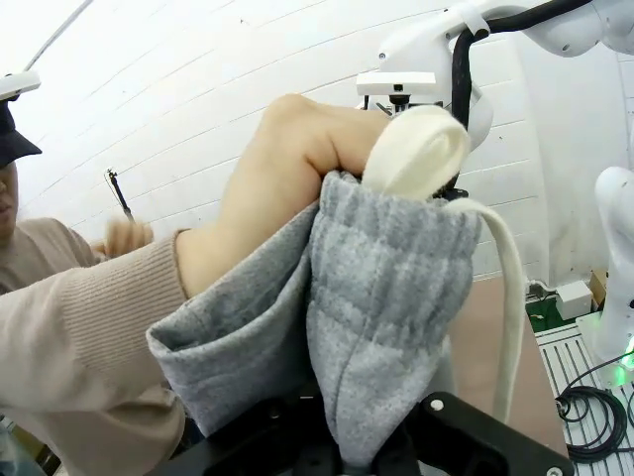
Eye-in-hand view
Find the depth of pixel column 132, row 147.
1965 millimetres.
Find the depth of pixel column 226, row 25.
1542 millimetres.
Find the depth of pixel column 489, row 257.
1762 millimetres.
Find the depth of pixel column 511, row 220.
1645 millimetres.
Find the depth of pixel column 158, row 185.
2053 millimetres.
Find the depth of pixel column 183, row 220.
2129 millimetres.
